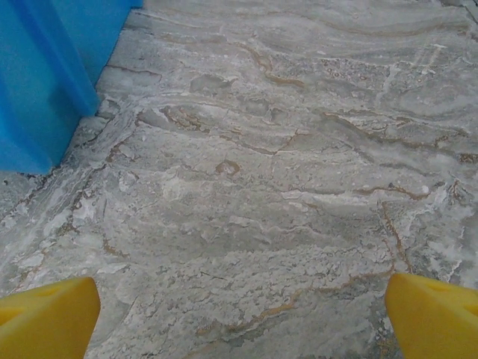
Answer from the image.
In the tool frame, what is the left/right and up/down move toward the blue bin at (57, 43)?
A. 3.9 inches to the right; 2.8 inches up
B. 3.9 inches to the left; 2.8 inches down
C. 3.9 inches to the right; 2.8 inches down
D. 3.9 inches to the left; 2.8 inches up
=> D. 3.9 inches to the left; 2.8 inches up
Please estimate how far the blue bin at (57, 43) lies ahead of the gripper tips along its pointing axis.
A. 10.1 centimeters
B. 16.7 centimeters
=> A. 10.1 centimeters
